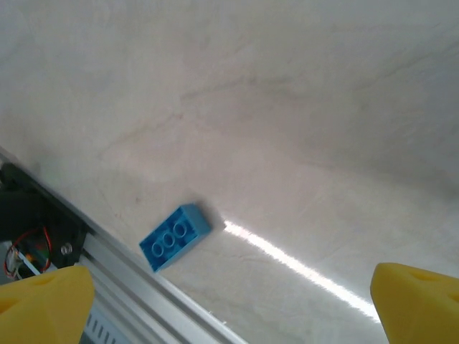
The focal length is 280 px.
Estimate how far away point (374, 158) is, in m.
0.191
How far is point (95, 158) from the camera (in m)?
0.322
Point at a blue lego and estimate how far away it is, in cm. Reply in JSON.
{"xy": [185, 227], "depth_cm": 23.7}
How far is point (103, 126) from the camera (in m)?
0.315
